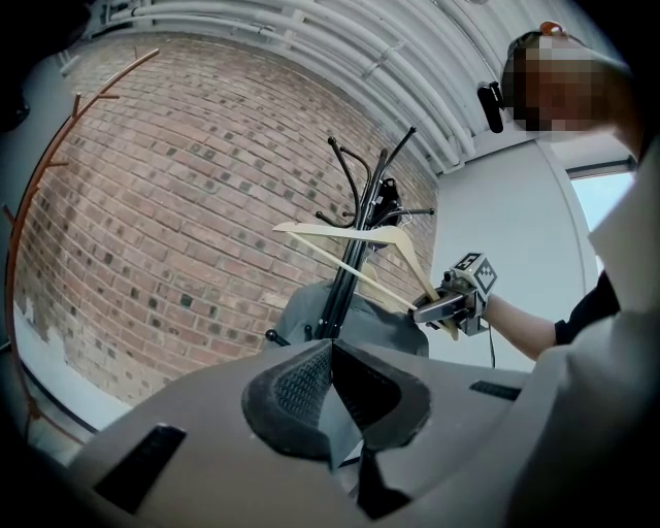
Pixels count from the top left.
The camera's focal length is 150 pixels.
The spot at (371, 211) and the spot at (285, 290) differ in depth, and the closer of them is the spot at (371, 211).
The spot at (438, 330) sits 92.5 cm from the camera.
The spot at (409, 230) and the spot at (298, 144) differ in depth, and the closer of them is the spot at (298, 144).
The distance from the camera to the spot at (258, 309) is 53.8 cm.
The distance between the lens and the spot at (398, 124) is 100.5 cm.
